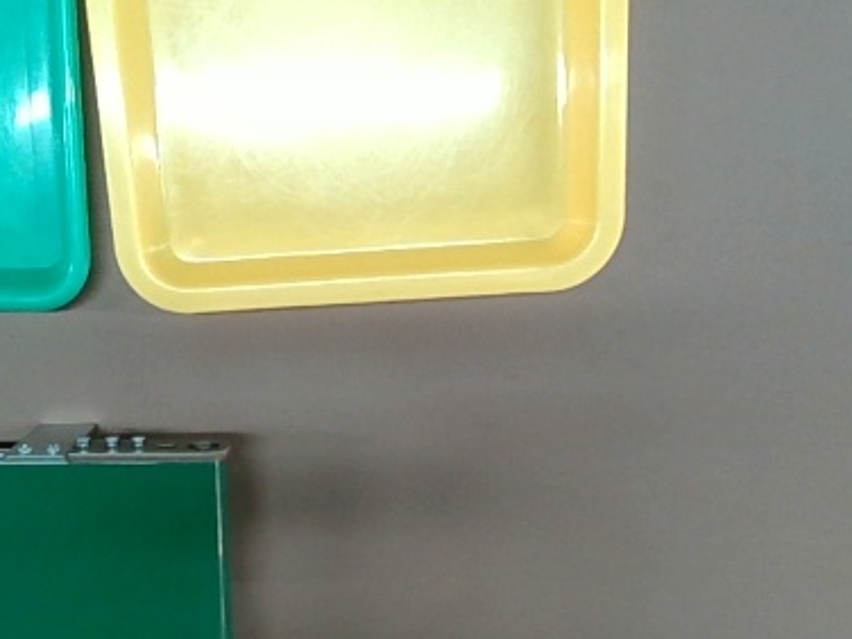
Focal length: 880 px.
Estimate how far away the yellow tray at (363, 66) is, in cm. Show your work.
Actual size: about 26.3 cm
Edge pixels: (98, 90), (624, 90)
Apparent size = 624 - 98 = 526 px
Distance from the camera = focal length * actual size / apparent size = 880 * 26.3 / 526 = 44.0 cm
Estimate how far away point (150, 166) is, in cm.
46.7
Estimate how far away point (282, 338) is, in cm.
49.7
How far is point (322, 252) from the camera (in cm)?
48.2
